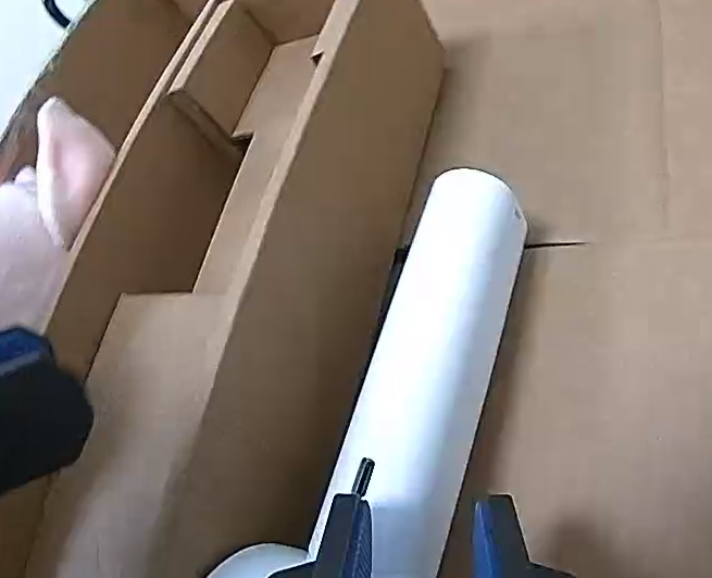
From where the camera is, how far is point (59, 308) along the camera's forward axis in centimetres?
18.5

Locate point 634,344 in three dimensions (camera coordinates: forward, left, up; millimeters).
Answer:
(158, -70, -14)

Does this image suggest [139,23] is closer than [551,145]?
No

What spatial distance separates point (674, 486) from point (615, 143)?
10.7cm

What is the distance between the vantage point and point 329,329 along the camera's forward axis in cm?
17.6

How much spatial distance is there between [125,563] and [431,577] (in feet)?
0.238

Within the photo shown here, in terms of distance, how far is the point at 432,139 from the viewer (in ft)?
0.769

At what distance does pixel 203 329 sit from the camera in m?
0.176

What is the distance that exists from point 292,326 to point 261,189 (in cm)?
6.7

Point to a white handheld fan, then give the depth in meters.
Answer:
(434, 372), 0.152 meters

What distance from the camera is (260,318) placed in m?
0.150

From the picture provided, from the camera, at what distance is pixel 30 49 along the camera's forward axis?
1.608 metres

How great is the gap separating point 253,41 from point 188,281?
0.097m

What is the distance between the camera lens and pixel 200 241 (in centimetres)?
23.3

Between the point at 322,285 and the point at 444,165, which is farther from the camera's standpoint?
the point at 444,165

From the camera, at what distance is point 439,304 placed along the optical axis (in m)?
0.160

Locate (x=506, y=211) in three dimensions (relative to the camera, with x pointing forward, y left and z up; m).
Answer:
(0.175, -0.040, 0.021)

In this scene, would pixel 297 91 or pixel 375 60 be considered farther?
pixel 297 91
